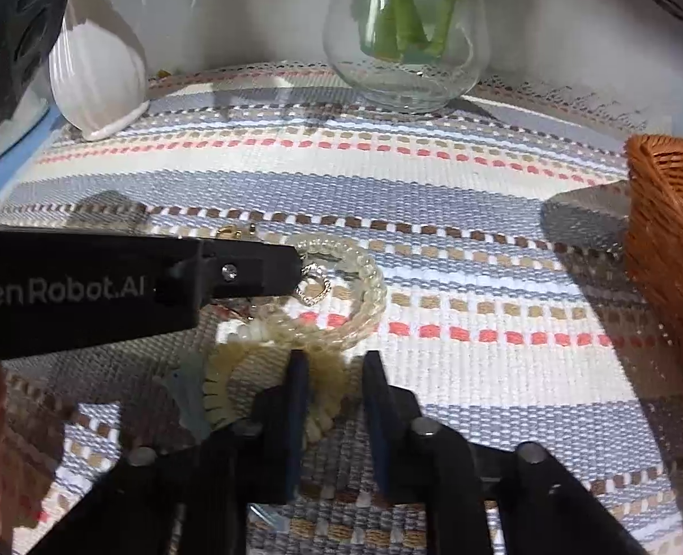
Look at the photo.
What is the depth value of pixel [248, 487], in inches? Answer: 2.5 inches.
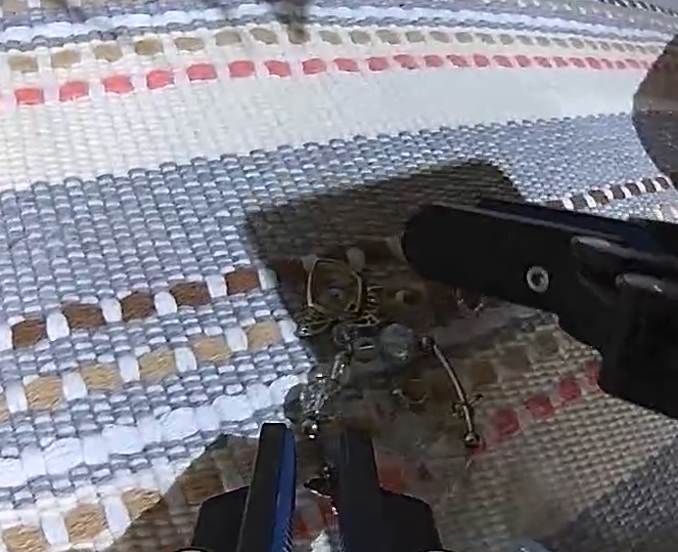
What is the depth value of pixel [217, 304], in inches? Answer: 5.7 inches.
